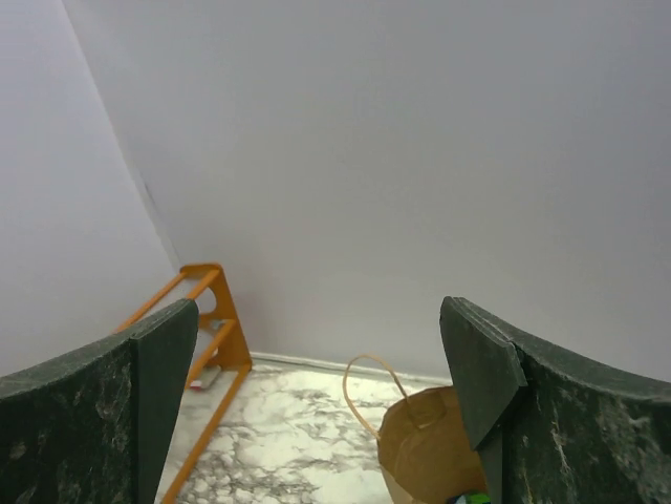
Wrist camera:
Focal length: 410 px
nearer to lens (point x=590, y=395 / point x=560, y=282) ... Point x=590, y=395.
point x=291, y=271 camera depth ... 956 millimetres.
est. distance point x=108, y=459 to point x=291, y=271 ... 869 millimetres.
point x=20, y=123 range from camera ... 775 millimetres.
point x=88, y=218 distance to camera ... 895 millimetres.
